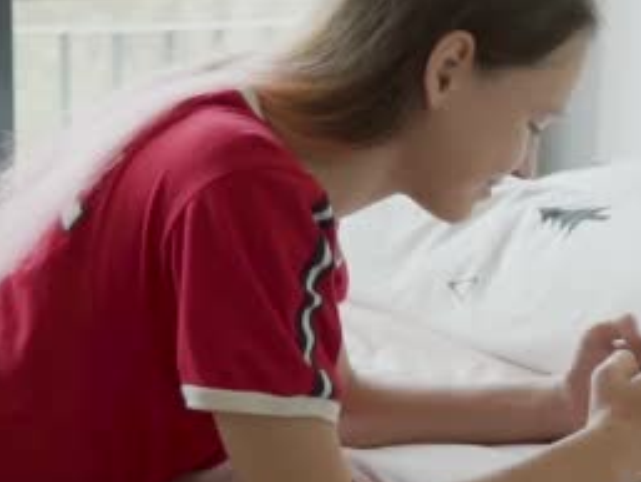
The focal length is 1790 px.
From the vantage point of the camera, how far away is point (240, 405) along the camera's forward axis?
4.11 feet

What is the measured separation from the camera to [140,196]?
1.36m

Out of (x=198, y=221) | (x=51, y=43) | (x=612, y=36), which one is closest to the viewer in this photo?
(x=198, y=221)

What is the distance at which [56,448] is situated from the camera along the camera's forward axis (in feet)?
4.64

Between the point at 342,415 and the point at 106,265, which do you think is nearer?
the point at 106,265

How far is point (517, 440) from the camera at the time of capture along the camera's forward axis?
1652 mm

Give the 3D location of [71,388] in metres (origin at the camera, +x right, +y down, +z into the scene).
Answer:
(-0.19, 0.11, 1.39)

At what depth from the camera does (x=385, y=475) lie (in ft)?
5.10

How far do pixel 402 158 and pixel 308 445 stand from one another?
1.00 feet

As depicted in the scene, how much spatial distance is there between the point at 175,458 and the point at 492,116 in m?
0.38

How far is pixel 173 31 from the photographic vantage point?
3659 mm

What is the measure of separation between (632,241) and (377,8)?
20.3 inches

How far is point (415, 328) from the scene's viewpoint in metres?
2.01

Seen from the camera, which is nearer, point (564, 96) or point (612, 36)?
point (564, 96)

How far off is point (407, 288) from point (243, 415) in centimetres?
81

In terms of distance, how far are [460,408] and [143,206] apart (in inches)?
17.4

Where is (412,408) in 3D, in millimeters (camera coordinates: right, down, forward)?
(86, 156, 1666)

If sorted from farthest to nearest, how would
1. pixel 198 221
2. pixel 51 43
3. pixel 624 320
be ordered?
pixel 51 43 > pixel 624 320 > pixel 198 221

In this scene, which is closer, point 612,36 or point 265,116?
point 265,116

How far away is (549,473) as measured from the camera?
1372 mm

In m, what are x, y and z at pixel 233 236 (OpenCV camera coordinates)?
(-0.06, 0.00, 1.27)

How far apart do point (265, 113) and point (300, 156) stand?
1.9 inches

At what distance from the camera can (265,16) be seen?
3480 mm
